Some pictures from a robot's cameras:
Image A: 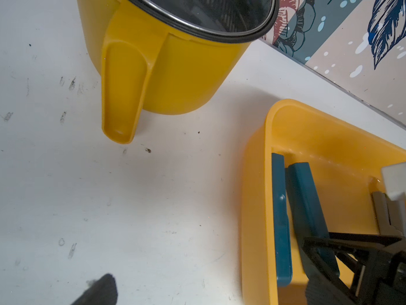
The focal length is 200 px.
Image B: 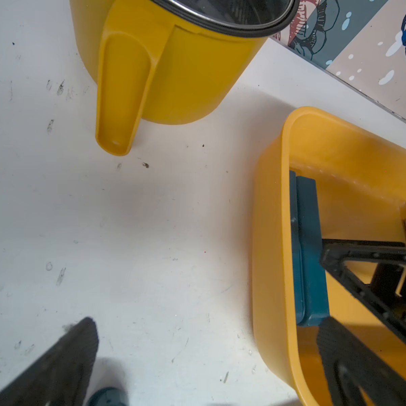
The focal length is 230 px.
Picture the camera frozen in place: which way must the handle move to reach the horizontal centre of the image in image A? Right.
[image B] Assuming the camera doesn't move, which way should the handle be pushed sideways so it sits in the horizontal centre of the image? Right.
